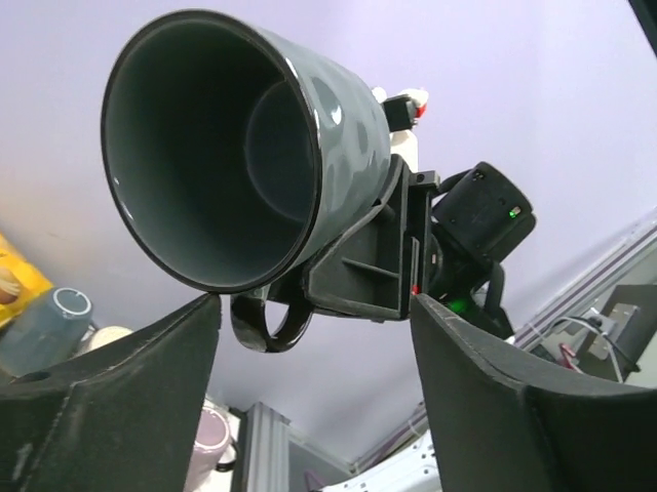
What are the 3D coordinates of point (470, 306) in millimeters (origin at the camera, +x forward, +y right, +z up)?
(331, 115, -46)

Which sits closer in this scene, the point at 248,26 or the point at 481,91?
the point at 248,26

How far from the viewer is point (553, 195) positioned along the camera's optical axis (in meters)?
0.69

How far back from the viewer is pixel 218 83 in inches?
6.25

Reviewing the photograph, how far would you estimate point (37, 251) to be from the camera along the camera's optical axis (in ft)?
2.15

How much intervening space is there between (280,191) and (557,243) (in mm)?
701

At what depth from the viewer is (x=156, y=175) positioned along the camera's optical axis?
0.514 feet

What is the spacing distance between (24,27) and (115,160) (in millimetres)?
579

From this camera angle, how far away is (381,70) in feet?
1.90

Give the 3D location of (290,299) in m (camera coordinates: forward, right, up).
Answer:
(0.179, -0.018, -0.022)

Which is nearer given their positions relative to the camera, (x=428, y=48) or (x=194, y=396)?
(x=194, y=396)

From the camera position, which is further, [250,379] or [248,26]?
[250,379]

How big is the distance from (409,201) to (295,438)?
0.74 metres

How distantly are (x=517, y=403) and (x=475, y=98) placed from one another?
0.63 meters

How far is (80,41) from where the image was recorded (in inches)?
21.51

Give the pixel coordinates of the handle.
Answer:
[268, 323]

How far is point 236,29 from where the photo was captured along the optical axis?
4.40 inches

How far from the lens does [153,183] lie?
0.509 ft
